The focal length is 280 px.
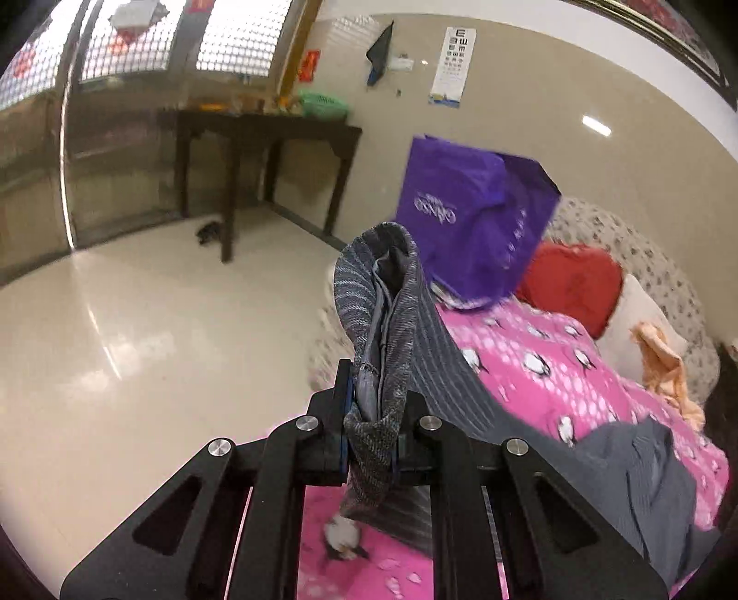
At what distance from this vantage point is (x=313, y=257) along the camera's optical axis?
5.630 feet

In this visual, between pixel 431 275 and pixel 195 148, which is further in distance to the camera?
pixel 195 148

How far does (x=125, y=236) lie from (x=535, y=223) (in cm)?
211.2

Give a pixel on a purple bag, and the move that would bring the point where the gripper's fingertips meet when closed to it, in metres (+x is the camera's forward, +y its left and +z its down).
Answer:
[470,216], offset (0.371, -0.200, -0.199)

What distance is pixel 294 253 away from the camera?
1695 mm

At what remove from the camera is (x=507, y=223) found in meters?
0.515

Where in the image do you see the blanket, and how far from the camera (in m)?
(544,350), 0.394 m

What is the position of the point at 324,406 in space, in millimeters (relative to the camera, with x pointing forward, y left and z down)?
(87, 14, 34)

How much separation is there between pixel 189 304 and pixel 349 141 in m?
1.275

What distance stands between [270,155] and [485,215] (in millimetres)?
2090

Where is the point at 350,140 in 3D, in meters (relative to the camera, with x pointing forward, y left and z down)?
(1.525, 0.091, -0.985)

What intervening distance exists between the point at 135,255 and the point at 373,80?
1740 millimetres

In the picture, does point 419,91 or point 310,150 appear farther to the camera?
point 310,150

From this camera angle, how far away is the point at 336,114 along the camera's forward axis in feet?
4.737

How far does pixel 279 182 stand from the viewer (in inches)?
83.57

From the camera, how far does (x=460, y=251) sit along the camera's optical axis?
1.774 feet

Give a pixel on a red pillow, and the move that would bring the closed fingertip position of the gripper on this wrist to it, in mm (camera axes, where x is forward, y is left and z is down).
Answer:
[572,281], offset (575, -635, -99)

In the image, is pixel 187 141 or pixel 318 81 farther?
pixel 318 81

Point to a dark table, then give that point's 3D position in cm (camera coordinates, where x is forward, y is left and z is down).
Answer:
(258, 138), at (112.6, 50.9, -78.4)

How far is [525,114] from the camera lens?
93.8 centimetres

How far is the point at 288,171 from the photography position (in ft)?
6.617

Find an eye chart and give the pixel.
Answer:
[455,64]
